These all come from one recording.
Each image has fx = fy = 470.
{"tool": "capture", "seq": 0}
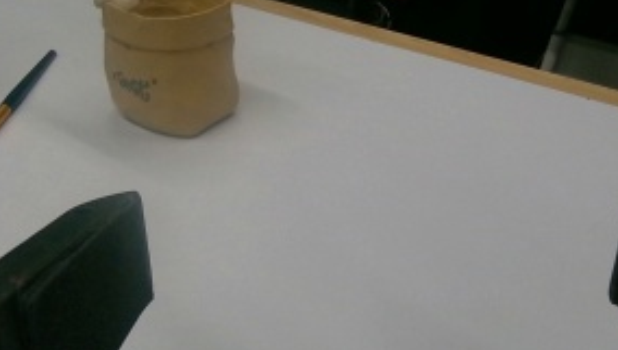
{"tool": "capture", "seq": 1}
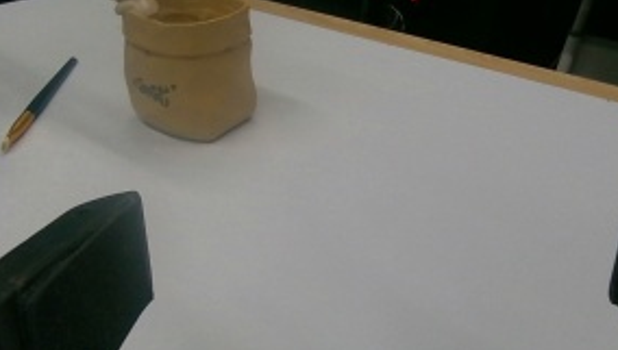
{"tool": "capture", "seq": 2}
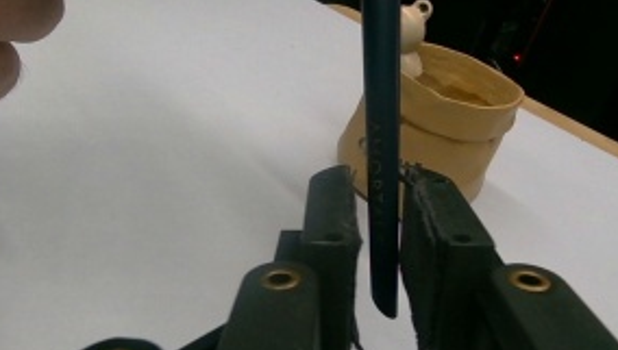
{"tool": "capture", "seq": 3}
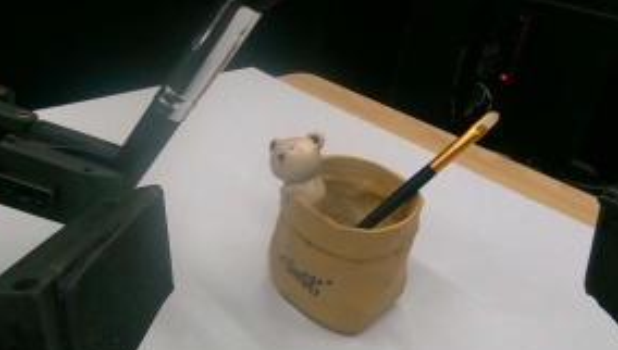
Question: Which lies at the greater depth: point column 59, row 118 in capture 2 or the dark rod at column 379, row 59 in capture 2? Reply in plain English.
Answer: point column 59, row 118 in capture 2

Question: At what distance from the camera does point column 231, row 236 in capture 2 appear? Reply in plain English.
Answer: About 22.5 cm.

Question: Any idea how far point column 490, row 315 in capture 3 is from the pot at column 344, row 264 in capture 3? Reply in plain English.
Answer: roughly 11.4 cm

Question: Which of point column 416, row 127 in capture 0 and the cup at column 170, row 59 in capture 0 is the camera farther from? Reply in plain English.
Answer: It would be point column 416, row 127 in capture 0.

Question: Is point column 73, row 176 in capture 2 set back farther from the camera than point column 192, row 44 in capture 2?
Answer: nope

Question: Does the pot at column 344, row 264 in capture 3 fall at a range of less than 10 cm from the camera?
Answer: nope

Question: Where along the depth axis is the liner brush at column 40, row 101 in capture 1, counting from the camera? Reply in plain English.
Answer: The camera is 34.8 cm from the liner brush at column 40, row 101 in capture 1.

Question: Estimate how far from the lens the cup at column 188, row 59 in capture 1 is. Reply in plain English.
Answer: 27.6 cm, roughly.

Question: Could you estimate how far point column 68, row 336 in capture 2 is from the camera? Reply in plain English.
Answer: Approximately 16.9 cm.

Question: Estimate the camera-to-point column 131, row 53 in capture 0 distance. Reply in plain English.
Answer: The depth is 27.9 cm.

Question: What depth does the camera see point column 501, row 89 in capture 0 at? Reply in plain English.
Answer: Looks like 38.2 cm.

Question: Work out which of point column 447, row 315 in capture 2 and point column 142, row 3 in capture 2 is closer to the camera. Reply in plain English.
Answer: point column 447, row 315 in capture 2

